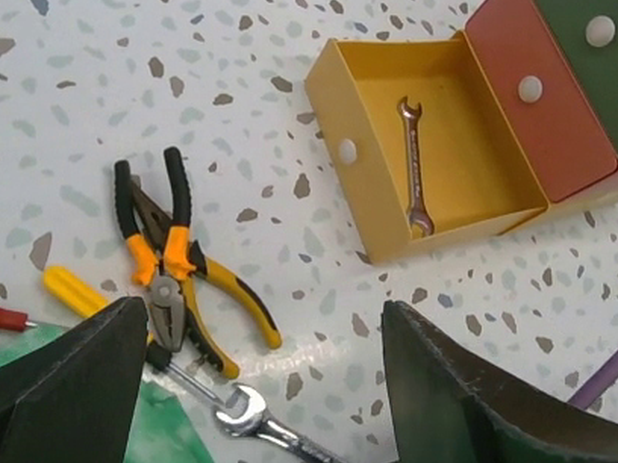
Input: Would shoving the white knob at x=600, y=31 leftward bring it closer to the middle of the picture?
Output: yes
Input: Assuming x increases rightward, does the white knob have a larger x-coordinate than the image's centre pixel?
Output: yes
